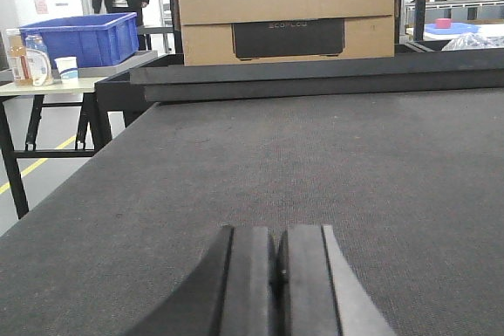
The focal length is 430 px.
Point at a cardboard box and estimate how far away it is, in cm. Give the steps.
Location: (301, 7)
Endpoints: (180, 14), (393, 4)
Apparent size = √((393 − 180)² + (14 − 4)²) = 213 px
Physical size ≈ 44.5 cm
Distance from the camera = focal length × physical size ÷ apparent size = 430 × 44.5 ÷ 213 = 89.8 cm
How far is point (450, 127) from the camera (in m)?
0.68
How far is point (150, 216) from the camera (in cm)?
46.9
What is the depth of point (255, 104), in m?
0.91
